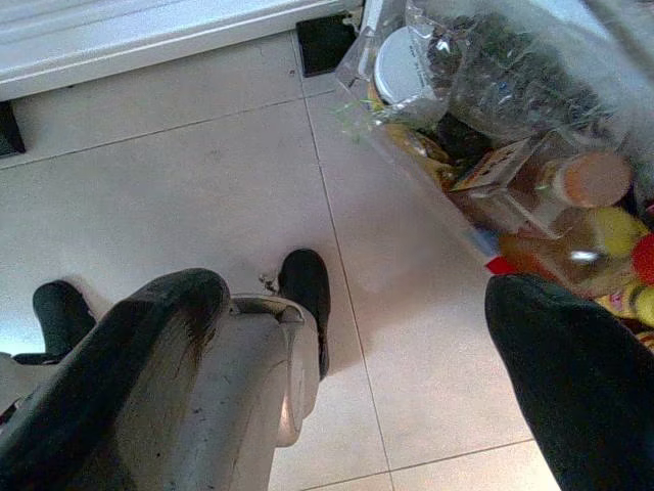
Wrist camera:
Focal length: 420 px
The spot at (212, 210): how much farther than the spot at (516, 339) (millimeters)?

About 567 mm

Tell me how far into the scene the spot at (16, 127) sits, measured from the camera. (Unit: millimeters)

About 643 mm

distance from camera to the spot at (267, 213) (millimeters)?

About 656 mm

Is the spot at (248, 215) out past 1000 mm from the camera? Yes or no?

No

